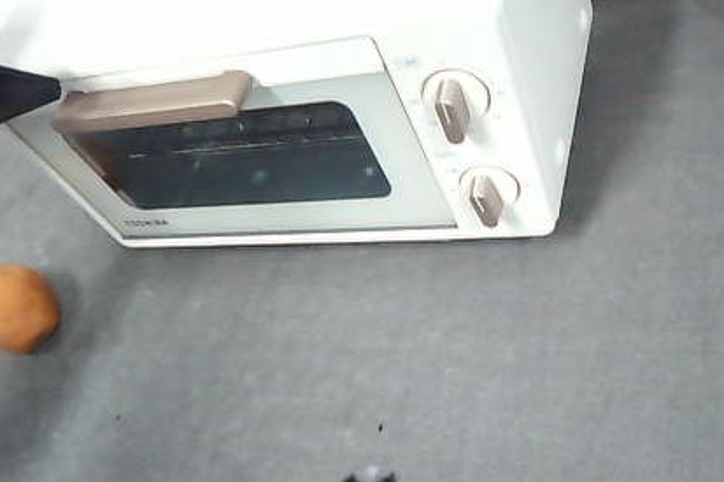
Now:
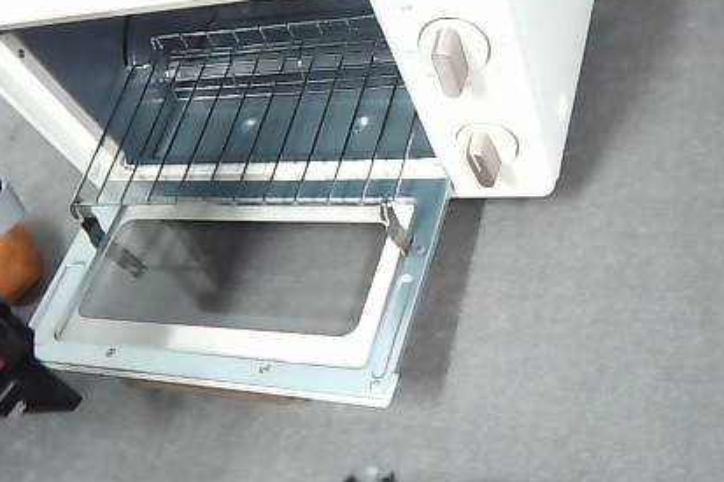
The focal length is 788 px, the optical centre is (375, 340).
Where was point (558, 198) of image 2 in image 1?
[558, 237]
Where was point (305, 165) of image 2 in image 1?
[316, 212]
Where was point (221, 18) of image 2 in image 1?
hidden
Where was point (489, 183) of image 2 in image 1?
[492, 223]
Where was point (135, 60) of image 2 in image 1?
hidden
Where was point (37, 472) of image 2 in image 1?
out of view
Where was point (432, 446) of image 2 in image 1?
[444, 479]
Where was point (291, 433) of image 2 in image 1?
[306, 470]
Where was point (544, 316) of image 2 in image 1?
[549, 350]
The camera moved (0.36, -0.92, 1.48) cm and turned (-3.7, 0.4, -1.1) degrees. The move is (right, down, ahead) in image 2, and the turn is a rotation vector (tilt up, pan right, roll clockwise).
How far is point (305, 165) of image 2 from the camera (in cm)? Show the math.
Match in image 1: (316, 212)
Lens distortion: small
Without the rotation = (316, 212) rotated by (3.7, -0.4, 1.1) degrees = (313, 158)
Shift in x = 313 - 305 = 8 px, too small to triangulate
Estimated depth ~ 52.7 cm
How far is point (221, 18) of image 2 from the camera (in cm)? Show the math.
Match in image 1: hidden, so can't triangulate
Estimated depth ~ 60.8 cm
